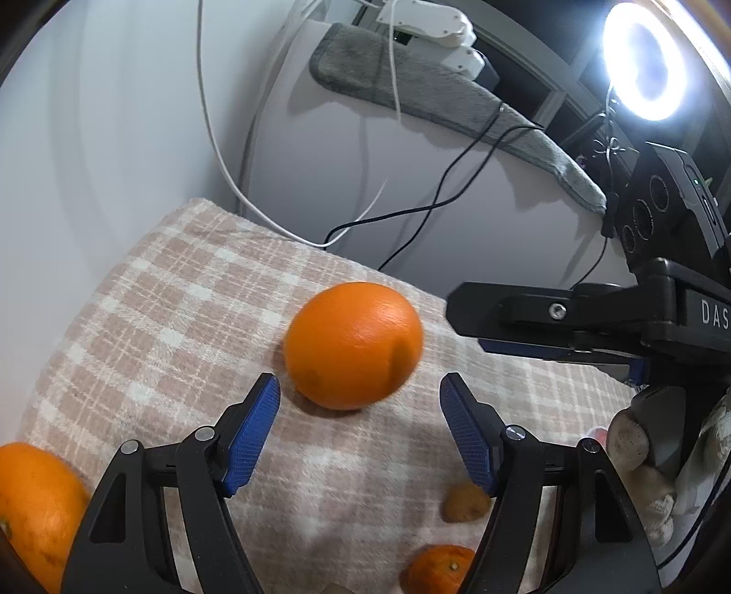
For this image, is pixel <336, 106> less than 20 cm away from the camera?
No
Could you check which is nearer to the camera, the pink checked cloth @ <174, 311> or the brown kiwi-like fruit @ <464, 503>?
brown kiwi-like fruit
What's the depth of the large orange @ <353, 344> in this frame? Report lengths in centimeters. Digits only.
11.9
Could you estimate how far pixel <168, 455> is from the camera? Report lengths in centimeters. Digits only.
6.2
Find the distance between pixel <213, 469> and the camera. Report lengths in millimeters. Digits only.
60
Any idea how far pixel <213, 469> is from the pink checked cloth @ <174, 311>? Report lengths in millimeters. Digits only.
117
